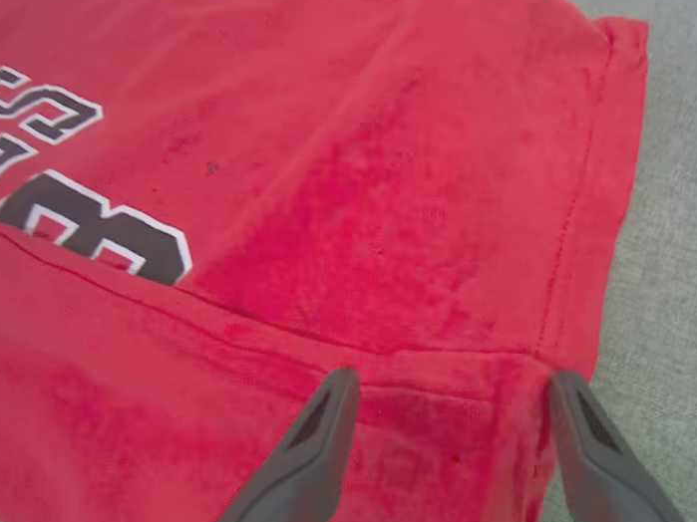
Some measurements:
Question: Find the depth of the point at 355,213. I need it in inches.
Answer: 6.0 inches

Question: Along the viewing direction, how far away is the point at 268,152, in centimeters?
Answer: 17.8 centimeters

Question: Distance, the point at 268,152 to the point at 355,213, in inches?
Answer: 1.7 inches

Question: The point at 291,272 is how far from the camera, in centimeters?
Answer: 15.5 centimeters

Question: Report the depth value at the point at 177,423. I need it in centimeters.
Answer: 14.2 centimeters

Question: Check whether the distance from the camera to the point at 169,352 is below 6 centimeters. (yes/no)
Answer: No

